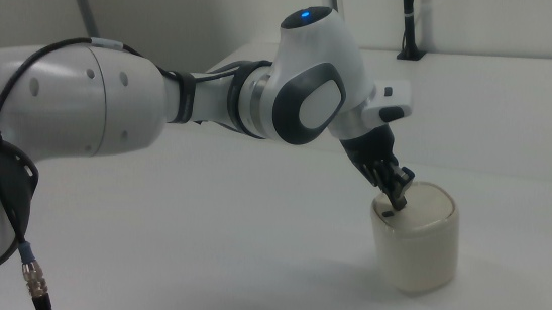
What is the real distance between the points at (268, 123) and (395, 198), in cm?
29.5
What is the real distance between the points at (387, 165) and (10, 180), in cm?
52.0
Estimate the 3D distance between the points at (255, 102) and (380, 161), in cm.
22.7
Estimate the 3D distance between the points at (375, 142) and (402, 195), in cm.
13.3
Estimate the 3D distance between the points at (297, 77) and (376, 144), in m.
0.182
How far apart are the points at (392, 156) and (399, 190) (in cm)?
5.5
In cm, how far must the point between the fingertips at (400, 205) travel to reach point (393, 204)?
1.7
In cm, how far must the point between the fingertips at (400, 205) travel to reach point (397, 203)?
1.8
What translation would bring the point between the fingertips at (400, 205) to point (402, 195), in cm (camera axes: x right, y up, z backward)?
0.0, 1.7, 2.4
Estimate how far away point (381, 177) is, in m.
0.920
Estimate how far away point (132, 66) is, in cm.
60.1
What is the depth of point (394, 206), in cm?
98.0
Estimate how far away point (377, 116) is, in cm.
83.1
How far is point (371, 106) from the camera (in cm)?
82.1
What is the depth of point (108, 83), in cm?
57.7
